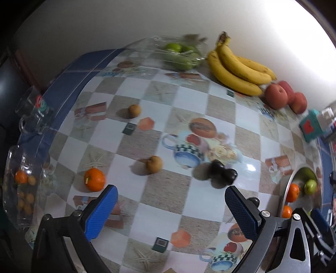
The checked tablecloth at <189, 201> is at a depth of 7.2 inches.
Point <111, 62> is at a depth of 12.6 inches.
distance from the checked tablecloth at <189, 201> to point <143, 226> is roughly 3.2 inches
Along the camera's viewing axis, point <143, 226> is 6.5 inches out.
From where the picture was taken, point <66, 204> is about 6.5 inches away.
